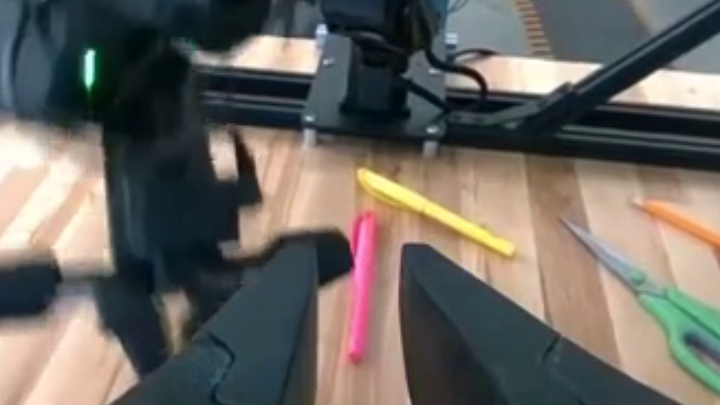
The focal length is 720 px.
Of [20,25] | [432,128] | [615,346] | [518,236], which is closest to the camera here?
[20,25]

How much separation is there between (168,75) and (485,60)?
0.520 m

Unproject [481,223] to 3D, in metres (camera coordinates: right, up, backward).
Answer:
(0.094, -0.016, -0.579)

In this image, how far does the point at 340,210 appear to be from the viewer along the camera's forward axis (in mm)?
582

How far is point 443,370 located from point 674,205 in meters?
0.582

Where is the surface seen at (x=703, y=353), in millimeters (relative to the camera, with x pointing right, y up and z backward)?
(221, -97, -487)

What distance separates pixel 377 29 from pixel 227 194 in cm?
29.6

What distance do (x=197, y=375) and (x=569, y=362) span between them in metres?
0.036

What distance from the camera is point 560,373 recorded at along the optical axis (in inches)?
2.79

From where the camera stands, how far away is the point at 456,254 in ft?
1.800

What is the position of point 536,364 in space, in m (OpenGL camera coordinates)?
(0.017, -0.016, -0.074)

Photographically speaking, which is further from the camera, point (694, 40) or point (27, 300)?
point (694, 40)

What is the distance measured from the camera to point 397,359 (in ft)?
1.536

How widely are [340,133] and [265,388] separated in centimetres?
59.4

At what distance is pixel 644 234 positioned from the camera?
1.900 feet

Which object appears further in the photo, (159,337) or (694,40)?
(694,40)

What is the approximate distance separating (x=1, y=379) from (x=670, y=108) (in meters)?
0.611

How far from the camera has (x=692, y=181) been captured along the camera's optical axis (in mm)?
639

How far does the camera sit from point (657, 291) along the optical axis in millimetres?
525

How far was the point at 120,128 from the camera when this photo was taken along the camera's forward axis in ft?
1.078

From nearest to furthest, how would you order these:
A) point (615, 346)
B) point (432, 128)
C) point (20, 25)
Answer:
point (20, 25) < point (615, 346) < point (432, 128)

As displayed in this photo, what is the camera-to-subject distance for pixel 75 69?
0.301m

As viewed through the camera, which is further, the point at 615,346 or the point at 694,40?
the point at 694,40
